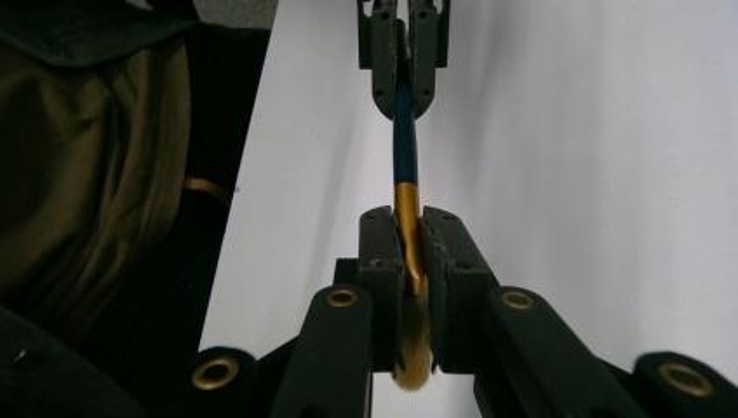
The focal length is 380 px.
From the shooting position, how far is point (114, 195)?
29.0 cm

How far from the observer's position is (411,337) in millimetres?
85

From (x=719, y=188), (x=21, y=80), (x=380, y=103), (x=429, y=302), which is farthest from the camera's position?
(x=21, y=80)

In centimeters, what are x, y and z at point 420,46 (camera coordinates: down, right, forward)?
(-5.8, 1.8, 13.4)

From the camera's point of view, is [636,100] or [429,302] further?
[636,100]

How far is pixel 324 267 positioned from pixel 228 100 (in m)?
0.23

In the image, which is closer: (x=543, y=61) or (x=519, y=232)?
(x=519, y=232)

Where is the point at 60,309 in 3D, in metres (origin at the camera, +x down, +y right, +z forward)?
(0.074, -0.230, 0.280)

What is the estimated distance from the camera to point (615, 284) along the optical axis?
198 millimetres

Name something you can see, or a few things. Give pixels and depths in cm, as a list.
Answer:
- gold ferrule (406, 216): 9.9 cm

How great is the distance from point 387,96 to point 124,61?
0.999ft

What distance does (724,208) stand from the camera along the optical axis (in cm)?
20.4

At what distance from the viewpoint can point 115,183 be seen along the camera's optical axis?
292 millimetres

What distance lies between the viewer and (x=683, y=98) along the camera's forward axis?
22.1 cm

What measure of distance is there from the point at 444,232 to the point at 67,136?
0.32 metres

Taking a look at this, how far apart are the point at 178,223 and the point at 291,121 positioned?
163 millimetres

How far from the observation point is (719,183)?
20.8 cm

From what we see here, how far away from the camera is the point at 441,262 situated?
0.08 m
